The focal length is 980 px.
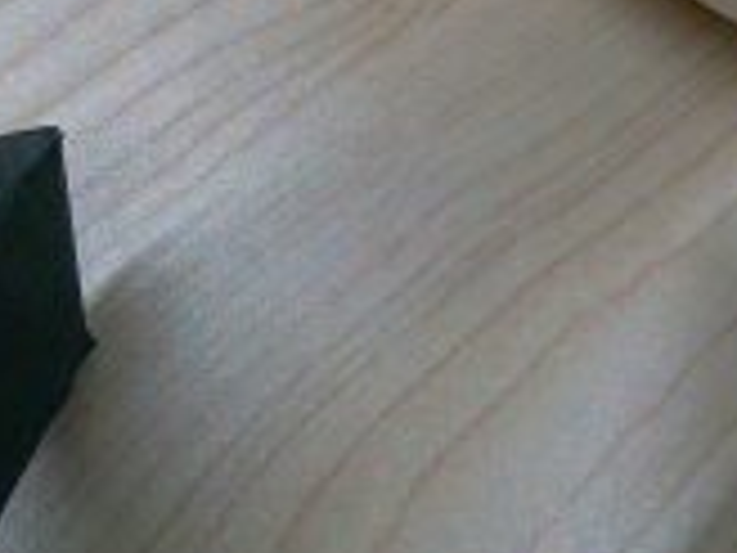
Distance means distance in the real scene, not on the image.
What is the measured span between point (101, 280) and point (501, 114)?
5.6 cm

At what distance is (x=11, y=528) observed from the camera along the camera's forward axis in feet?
0.37

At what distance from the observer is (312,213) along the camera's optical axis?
0.411 feet

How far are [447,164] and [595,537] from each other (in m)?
0.05

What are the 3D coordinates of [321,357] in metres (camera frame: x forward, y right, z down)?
(0.120, -0.006, 0.010)

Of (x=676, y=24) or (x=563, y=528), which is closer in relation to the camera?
(x=563, y=528)

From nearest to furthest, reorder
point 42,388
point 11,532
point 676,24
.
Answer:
1. point 42,388
2. point 11,532
3. point 676,24

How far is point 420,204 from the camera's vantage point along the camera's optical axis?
0.414 ft

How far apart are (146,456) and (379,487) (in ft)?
0.09

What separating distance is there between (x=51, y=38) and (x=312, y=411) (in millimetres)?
62

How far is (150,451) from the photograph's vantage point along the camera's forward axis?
4.55 inches

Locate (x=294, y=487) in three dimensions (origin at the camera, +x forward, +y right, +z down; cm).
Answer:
(11.5, -0.8, 2.4)

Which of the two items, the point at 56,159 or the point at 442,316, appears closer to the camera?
the point at 56,159

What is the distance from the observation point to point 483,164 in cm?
12.8

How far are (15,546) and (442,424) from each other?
5.0cm

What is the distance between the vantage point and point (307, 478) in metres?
0.12

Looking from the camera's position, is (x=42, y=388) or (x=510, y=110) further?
(x=510, y=110)

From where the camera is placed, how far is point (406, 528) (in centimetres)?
11.3

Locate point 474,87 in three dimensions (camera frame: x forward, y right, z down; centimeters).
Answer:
(13.2, 1.4, -2.6)

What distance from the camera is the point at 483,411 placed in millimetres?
118

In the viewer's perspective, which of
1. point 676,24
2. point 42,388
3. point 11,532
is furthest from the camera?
point 676,24

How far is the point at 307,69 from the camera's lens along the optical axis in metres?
0.13
